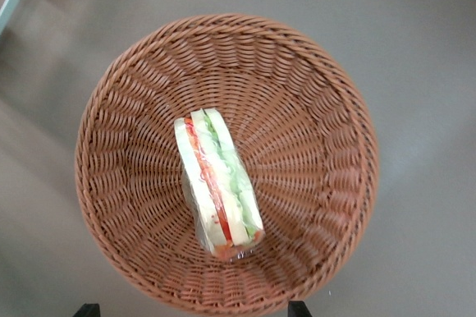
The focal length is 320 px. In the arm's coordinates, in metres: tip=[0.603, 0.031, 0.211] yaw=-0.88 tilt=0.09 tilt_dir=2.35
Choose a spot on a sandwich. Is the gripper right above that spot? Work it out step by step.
Sandwich: pixel (219, 184)
Spot straight below the gripper: (210, 237)
Gap right in the image ~ 0.006 m
Gap up in the image ~ 0.039 m
Image right, in the arm's axes = (cos(yaw), sin(yaw)) = (cos(-0.88), sin(-0.88)) = (0.637, -0.771)
Image up, in the arm's axes = (-sin(yaw), cos(yaw)) = (0.771, 0.637)
Move = gap right * image right + gap up * image up = 0.006 * (0.637, -0.771) + 0.039 * (0.771, 0.637) = (0.034, 0.020) m
New position = tip + move = (0.603, 0.031) + (0.034, 0.020) = (0.637, 0.051) m
Distance to move = sqrt(0.034**2 + 0.020**2) = 0.039 m
Lined up (within 0.02 m)? 0.039 >= 0.02, so no
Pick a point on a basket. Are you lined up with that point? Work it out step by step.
Basket: pixel (320, 112)
Spot straight below the gripper: (210, 237)
Gap right in the image ~ 0.103 m
Gap up in the image ~ 0.101 m
Image right, in the arm's axes = (cos(yaw), sin(yaw)) = (cos(-0.88), sin(-0.88)) = (0.637, -0.771)
Image up, in the arm's axes = (-sin(yaw), cos(yaw)) = (0.771, 0.637)
Move = gap right * image right + gap up * image up = 0.103 * (0.637, -0.771) + 0.101 * (0.771, 0.637) = (0.143, -0.015) m
New position = tip + move = (0.603, 0.031) + (0.143, -0.015) = (0.746, 0.016) m
Distance to move = sqrt(0.143**2 + (-0.015)**2) = 0.144 m
Lined up (within 0.02 m)? 0.144 >= 0.02, so no
